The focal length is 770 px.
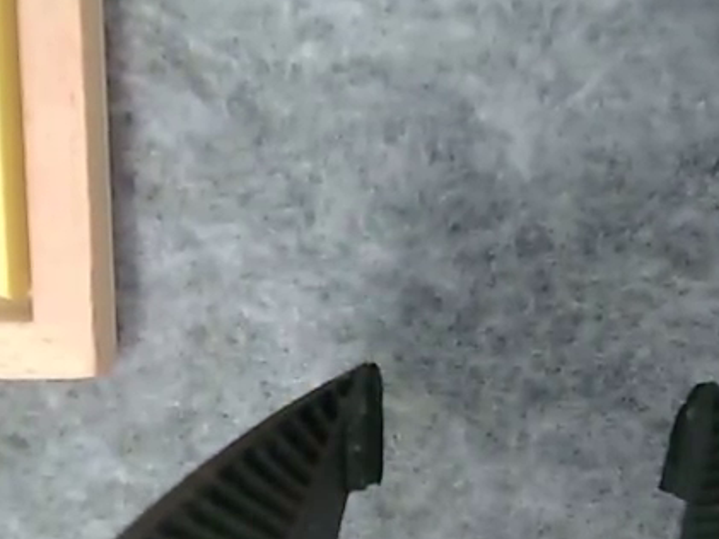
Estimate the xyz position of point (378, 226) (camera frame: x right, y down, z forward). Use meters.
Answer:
(0.003, -0.008, 0.135)

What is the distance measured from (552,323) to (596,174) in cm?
2.7

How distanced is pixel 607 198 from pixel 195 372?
7.9 centimetres

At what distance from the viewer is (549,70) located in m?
0.129

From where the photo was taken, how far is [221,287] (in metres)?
0.138

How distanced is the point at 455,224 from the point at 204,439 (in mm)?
59

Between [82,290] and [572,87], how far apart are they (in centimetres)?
8.8

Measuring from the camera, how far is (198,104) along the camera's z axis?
13.4 cm

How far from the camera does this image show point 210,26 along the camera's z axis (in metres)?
0.132

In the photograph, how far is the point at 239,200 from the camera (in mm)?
136

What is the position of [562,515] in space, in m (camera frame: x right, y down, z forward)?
(0.037, 0.046, 0.139)

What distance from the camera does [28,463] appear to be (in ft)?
0.474

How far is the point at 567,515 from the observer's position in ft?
0.457

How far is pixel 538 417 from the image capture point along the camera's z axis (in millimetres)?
137

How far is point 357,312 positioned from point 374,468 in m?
0.029

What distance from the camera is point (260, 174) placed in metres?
0.135

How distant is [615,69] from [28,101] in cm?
9.6

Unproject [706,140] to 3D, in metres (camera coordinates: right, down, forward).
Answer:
(0.060, -0.022, 0.129)
